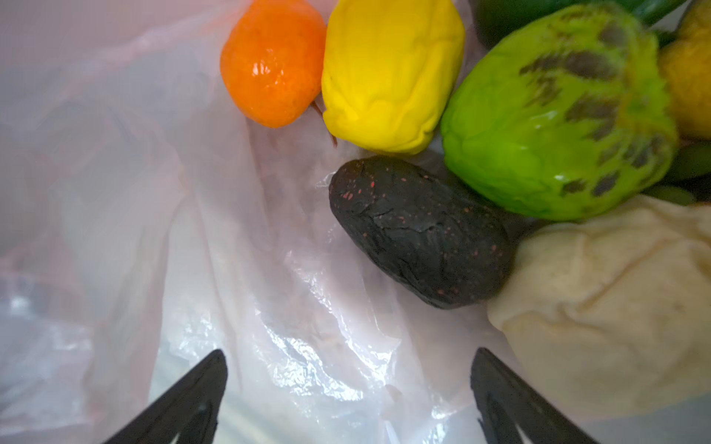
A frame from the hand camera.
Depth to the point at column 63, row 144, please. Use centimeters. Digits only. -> 21.4
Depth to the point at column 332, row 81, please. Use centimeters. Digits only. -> 11.8
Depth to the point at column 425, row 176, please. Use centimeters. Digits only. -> 11.9
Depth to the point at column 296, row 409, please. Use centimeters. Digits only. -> 17.3
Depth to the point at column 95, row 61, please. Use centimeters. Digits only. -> 20.5
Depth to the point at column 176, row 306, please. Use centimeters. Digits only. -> 19.3
